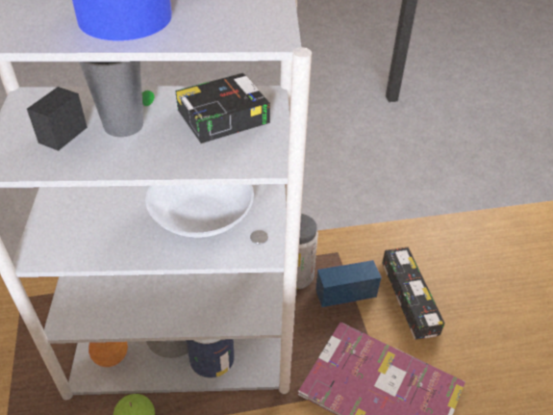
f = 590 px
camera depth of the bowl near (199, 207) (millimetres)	802
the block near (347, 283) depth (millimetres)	1031
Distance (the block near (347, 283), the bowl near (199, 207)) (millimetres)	351
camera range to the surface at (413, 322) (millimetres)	1015
